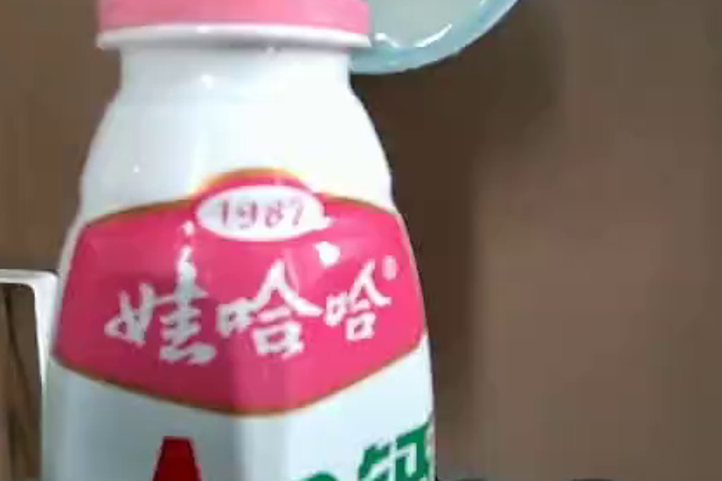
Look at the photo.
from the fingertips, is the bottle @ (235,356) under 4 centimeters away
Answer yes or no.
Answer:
no
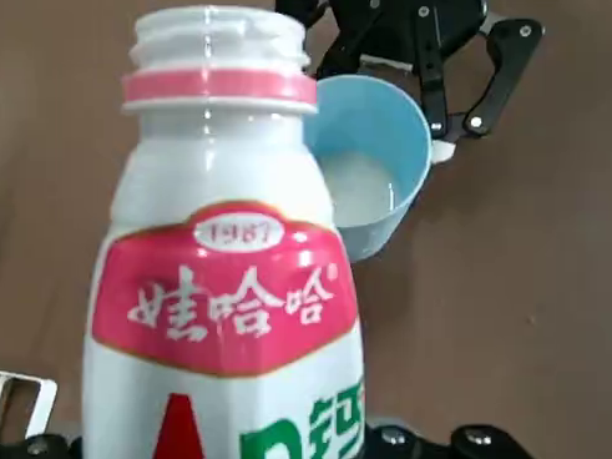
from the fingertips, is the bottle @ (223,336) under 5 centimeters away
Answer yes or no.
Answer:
no
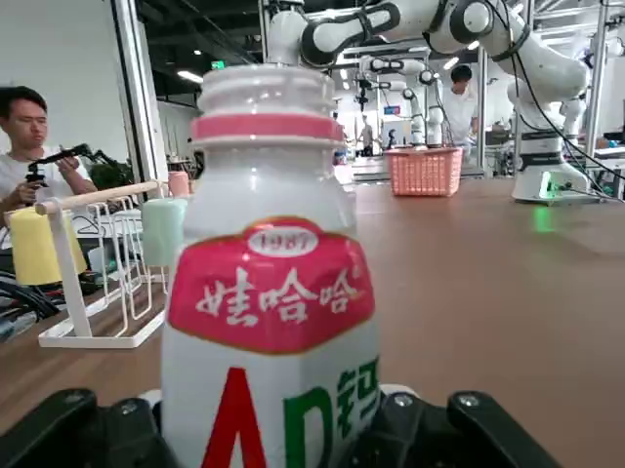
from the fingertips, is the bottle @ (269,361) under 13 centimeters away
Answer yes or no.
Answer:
yes
